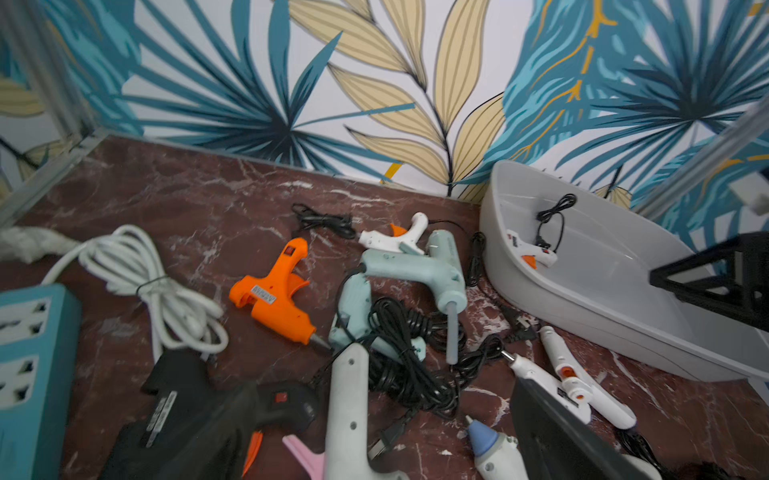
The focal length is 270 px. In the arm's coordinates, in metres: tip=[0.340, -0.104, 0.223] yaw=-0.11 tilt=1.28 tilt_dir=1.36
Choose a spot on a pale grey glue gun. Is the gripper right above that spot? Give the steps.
Pale grey glue gun: pixel (347, 407)
Going straight down, the gripper lands at: (310, 468)
Error right in the image ≈ 0.024 m
Error up in the image ≈ 0.040 m
Image right, in the arm's axes = (cos(yaw), sin(yaw)) = (cos(-0.11), sin(-0.11)) = (0.994, -0.110)
Image up, in the arm's axes = (-sin(yaw), cos(yaw)) = (0.110, 0.994)
Move = error right × image right + error up × image up = 0.024 × (0.994, -0.110) + 0.040 × (0.110, 0.994) = (0.028, 0.037) m
Goal = tip + move = (0.340, -0.104) + (0.028, 0.037) = (0.368, -0.067) m
Length of the move = √(0.028² + 0.037²) = 0.046 m
Lined up (within 0.02 m)? 0.046 ≥ 0.02, so no
